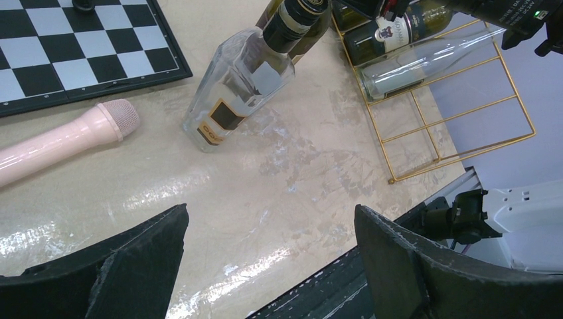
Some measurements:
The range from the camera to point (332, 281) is 47.1 cm.
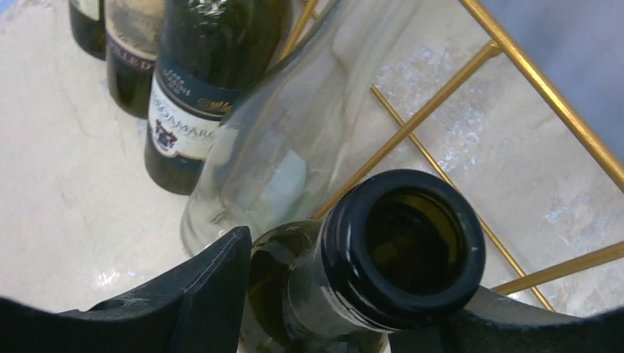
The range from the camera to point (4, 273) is 41.1 cm.
